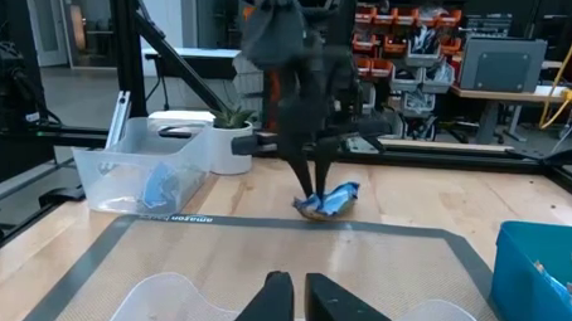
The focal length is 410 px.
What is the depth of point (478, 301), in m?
0.390
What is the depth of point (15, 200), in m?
2.528
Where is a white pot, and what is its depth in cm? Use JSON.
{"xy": [227, 164], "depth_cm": 65.9}
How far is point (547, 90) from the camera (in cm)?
211.8
